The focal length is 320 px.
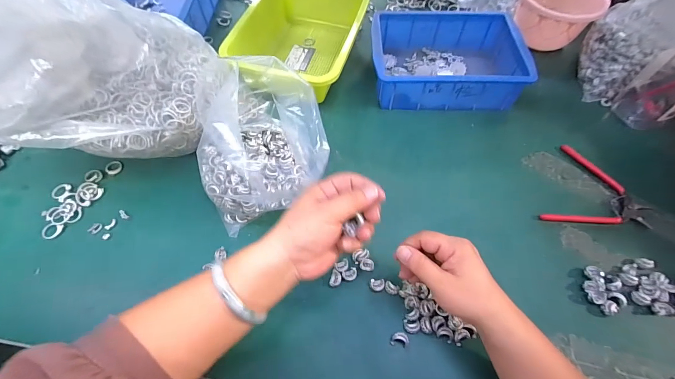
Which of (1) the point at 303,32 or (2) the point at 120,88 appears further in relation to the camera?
(1) the point at 303,32

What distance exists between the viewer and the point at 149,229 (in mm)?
428

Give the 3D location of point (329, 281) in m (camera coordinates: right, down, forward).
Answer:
(-0.010, 0.112, 0.389)

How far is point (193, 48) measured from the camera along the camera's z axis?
437 mm

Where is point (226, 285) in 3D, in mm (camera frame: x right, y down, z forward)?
(-93, 80, 266)

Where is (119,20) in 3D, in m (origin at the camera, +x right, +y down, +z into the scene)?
(-0.208, -0.161, 0.305)

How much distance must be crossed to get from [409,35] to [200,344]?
57.6 cm

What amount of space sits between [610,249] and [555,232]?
63mm

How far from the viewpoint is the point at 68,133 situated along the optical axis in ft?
1.185

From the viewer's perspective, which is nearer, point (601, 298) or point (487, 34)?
point (601, 298)

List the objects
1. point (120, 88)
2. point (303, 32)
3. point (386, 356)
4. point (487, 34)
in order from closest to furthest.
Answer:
point (386, 356), point (120, 88), point (487, 34), point (303, 32)

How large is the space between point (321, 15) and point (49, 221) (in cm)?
55.9

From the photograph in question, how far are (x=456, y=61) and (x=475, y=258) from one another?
41.2cm

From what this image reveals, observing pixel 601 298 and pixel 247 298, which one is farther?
pixel 601 298

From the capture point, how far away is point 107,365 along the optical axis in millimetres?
235

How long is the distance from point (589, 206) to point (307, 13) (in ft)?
1.916

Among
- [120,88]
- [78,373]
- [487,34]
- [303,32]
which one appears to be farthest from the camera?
[303,32]

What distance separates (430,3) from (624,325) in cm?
64.4

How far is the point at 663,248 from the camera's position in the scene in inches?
16.08

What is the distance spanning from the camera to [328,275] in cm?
39.3

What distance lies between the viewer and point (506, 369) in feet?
0.980

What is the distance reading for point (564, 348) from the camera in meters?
0.363

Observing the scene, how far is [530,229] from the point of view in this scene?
0.438 metres
